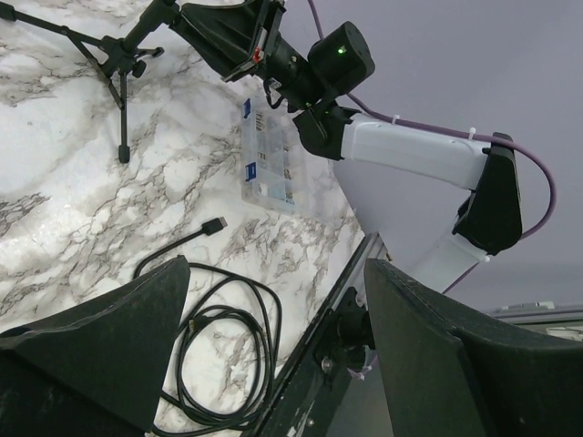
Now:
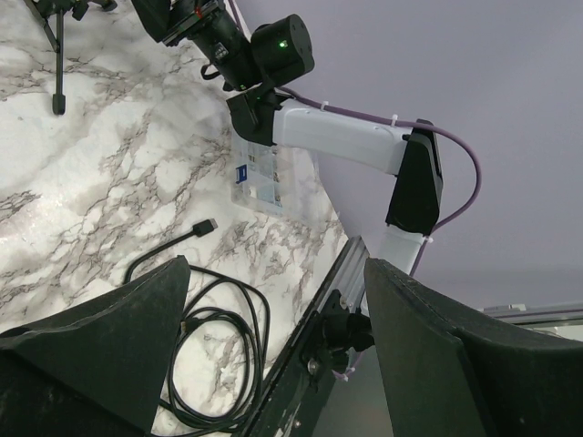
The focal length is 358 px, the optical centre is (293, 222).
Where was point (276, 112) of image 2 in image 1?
moved
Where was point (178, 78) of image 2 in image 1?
[186, 78]
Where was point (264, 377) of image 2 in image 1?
[276, 375]
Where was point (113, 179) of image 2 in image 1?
[121, 180]
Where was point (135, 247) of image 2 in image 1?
[143, 246]
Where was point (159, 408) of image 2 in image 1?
[168, 405]
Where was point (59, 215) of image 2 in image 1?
[68, 216]
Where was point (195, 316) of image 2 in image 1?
[204, 314]
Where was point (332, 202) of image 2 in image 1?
[347, 198]
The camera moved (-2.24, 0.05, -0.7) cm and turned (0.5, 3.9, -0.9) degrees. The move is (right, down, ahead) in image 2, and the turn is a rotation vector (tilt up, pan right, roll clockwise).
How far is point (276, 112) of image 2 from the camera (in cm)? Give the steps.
In image 1: it moved, so can't triangulate
Estimated depth ≈ 46.4 cm
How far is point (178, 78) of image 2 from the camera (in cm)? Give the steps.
In image 1: (186, 78)
Lens distortion: small
Corrected for the turn = (186, 78) rotated by (-0.5, -3.9, 0.9) degrees = (162, 76)
Shift in x = 162 - 178 = -16 px
Pixels from centre = 162 - 293 = -131 px
Depth = (focal length × move right - pixels from centre × move ahead) / shift = (358 × (-2.24) - (-131) × (-0.7)) / (-16) = (-801.92 - 91.7) / (-16) = -893.62 / (-16) = 55.9 cm
